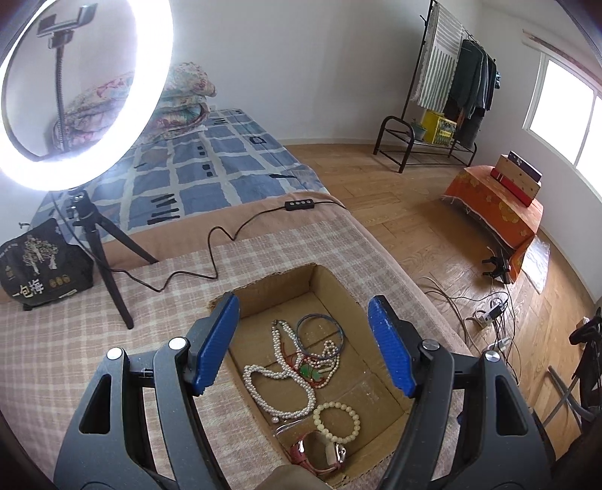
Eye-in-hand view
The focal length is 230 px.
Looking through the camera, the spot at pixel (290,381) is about 25.2 cm away.
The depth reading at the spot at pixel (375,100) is 168.8 cm.
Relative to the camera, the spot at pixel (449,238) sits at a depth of 111.0 cm.
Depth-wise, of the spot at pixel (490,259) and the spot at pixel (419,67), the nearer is the spot at pixel (490,259).
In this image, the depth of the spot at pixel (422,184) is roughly 156.5 cm.
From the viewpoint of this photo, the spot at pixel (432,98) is 139.4 cm away.
